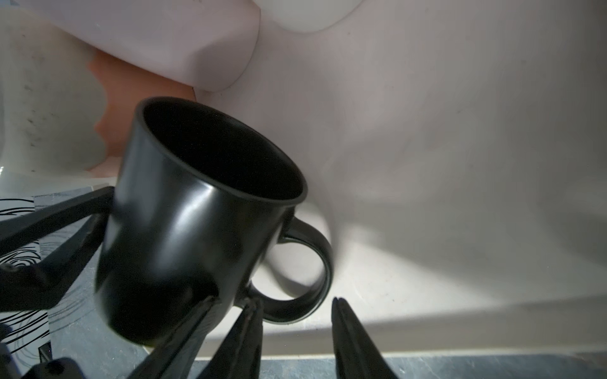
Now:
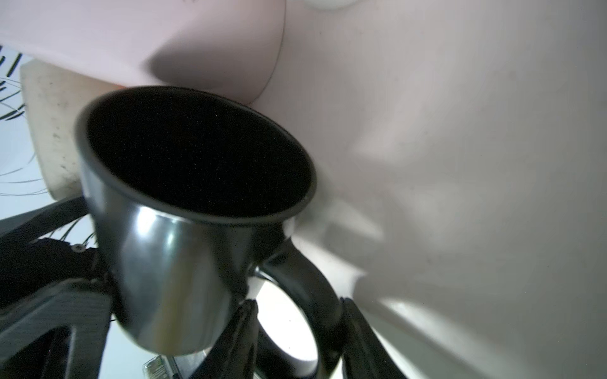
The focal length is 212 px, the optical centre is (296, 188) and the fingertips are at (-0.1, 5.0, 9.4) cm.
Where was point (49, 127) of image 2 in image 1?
[21, 79]
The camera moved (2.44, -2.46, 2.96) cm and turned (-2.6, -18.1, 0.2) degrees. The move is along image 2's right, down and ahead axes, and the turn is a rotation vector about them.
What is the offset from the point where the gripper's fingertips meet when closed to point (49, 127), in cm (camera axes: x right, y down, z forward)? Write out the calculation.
Same point in image 1: (21, 79)
Lens distortion: small
Without the rotation = (21, 79) rotated by (2.6, 18.1, -0.2) degrees = (148, 98)
Shift in x = 148 - 49 = 99 px
Pixels from centre = 148 - 296 = -148 px
Depth = (focal length * move right - pixels from centre * move ahead) / shift = (212 * 2.44 - (-148) * 2.96) / 99 = (517.28 - (-438.08)) / 99 = 955.36 / 99 = 9.7 cm
Right of the camera ~ -11.4 cm
Down from the camera ~ -2.6 cm
Offset = (right, down, depth) - fingertips = (-11.4, -2.6, 9.7) - (-0.1, 5.0, 9.4) = (-11.3, -7.6, 0.3) cm
Between the fingers? no
